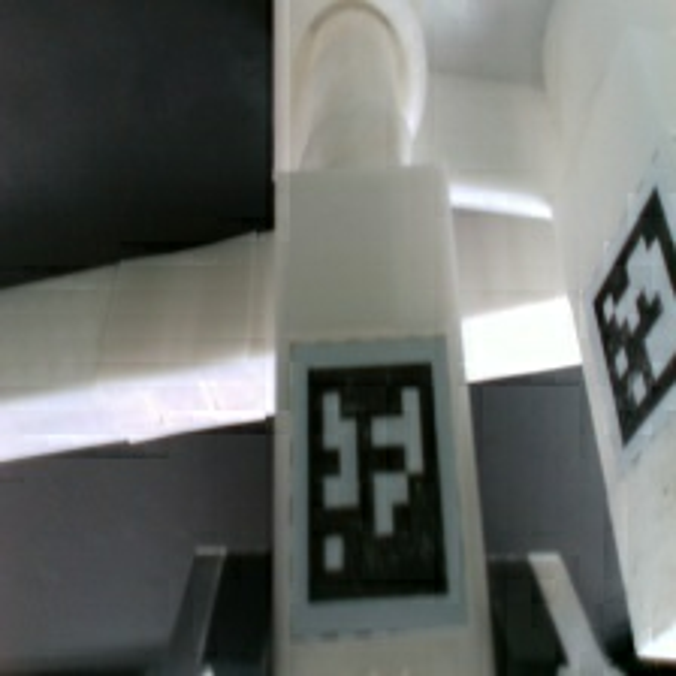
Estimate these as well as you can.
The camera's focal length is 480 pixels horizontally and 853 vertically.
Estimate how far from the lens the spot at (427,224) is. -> 7.2 cm
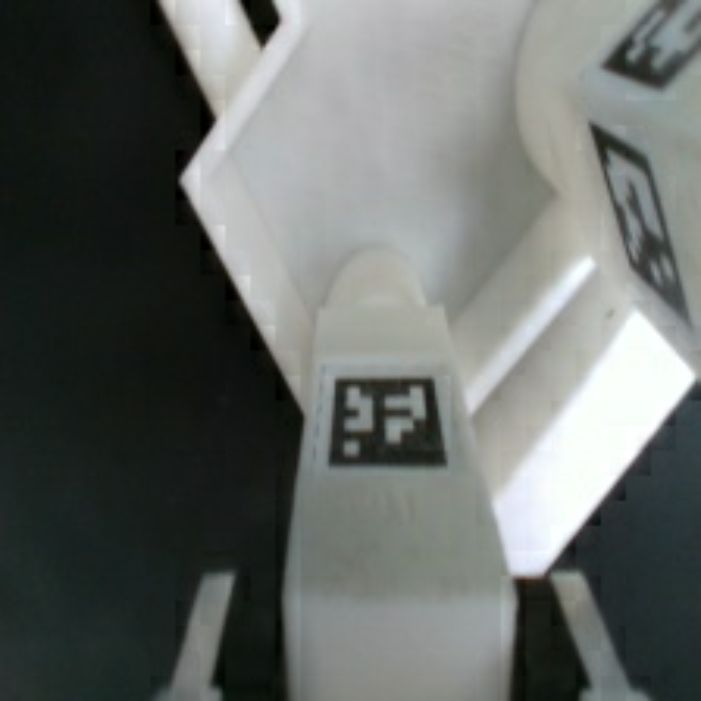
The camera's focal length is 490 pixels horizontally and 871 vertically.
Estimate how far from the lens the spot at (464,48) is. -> 13.5 cm
